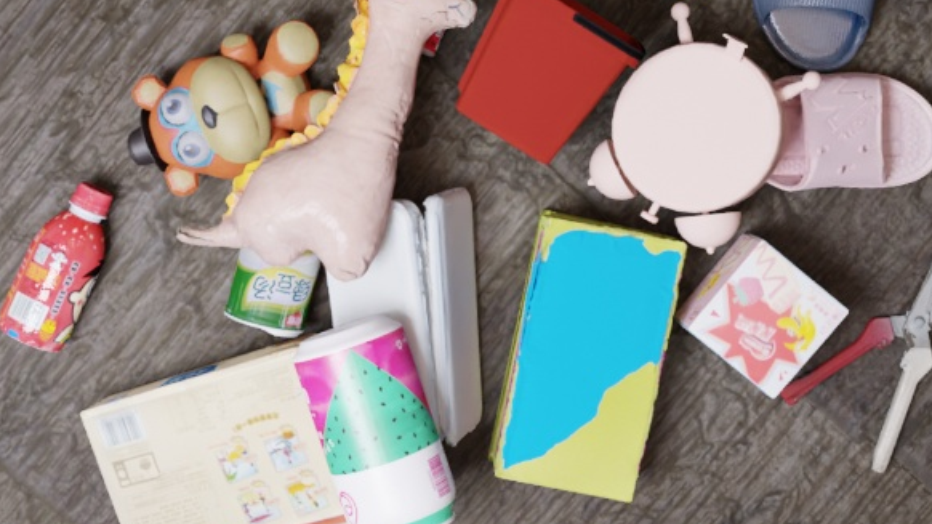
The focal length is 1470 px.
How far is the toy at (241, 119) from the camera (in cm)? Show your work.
Endpoints: (127, 146), (318, 54)
Real size ≈ 17.0 cm
Size in the image = sqrt((318 - 127)^2 + (146 - 54)^2) = 212 px
Depth = focal length * real size / size in the image = 1470 * 17.0 / 212 = 117.9 cm
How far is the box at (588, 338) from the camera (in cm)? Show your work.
Endpoints: (615, 226), (560, 490)
Real size ≈ 22.1 cm
Size in the image = sqrt((615 - 560)^2 + (490 - 226)^2) = 270 px
Depth = focal length * real size / size in the image = 1470 * 22.1 / 270 = 120.3 cm
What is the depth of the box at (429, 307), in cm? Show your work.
Endpoints: (439, 193), (450, 445)
Real size ≈ 20.5 cm
Size in the image = sqrt((450 - 439)^2 + (445 - 193)^2) = 252 px
Depth = focal length * real size / size in the image = 1470 * 20.5 / 252 = 119.6 cm
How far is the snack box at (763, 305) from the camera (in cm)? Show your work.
Endpoints: (709, 271), (814, 355)
Real size ≈ 10.9 cm
Size in the image = sqrt((814 - 709)^2 + (355 - 271)^2) = 134 px
Depth = focal length * real size / size in the image = 1470 * 10.9 / 134 = 119.6 cm
